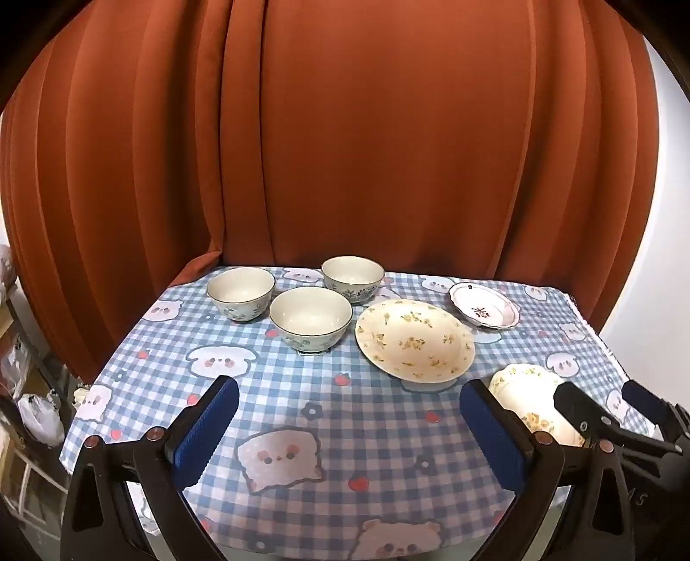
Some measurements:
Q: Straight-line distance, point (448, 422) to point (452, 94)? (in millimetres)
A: I get 609 millimetres.
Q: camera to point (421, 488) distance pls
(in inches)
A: The camera is 9.6 inches from point (421, 488).
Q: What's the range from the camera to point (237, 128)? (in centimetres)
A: Point (237, 128) sits about 41.6 centimetres away.
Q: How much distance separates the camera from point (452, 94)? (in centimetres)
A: Somewhere near 39.8 centimetres.
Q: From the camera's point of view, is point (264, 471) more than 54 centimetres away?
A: no
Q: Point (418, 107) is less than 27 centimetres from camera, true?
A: no
